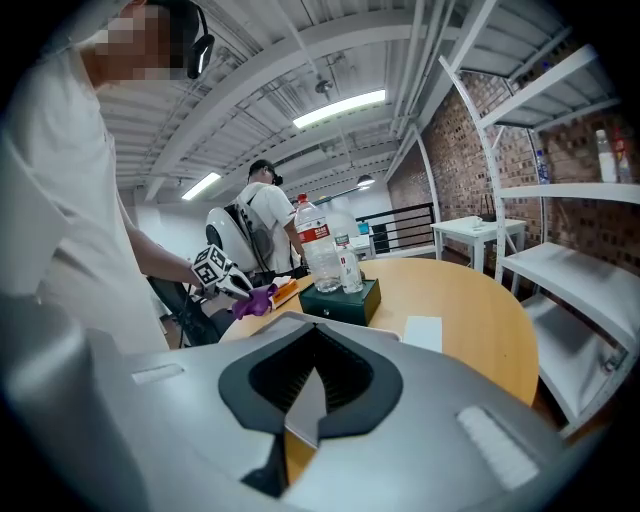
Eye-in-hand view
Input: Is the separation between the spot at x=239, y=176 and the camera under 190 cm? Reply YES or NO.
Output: NO
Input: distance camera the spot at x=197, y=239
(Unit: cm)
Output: 330.5
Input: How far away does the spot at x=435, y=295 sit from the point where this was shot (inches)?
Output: 16.3
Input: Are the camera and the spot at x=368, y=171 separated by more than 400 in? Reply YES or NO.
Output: NO
